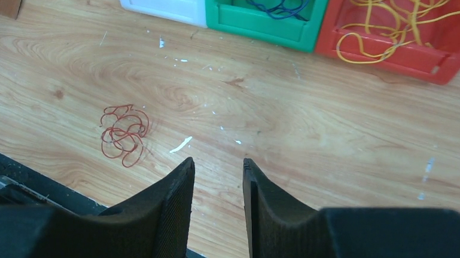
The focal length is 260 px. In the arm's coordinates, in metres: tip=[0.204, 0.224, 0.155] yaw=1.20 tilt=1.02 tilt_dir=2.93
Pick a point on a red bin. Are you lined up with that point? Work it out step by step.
Red bin: at (454, 34)
Spot straight below the gripper: (257, 166)
Error right in the picture: about 0.179 m
Error up in the picture: about 0.111 m
Picture right, in the arm's axes = (cos(yaw), sin(yaw)) = (cos(1.20), sin(1.20)) = (0.362, 0.932)
Picture up, in the arm's axes = (-sin(yaw), cos(yaw)) = (-0.932, 0.362)
Move = error right * picture right + error up * picture up = 0.179 * (0.362, 0.932) + 0.111 * (-0.932, 0.362) = (-0.039, 0.207) m
Target = tip + move = (0.204, 0.224) + (-0.039, 0.207) = (0.165, 0.431) m
Length of the move = sqrt((-0.039)^2 + 0.207^2) = 0.211 m
Lined up (within 0.02 m)? 0.211 >= 0.02, so no
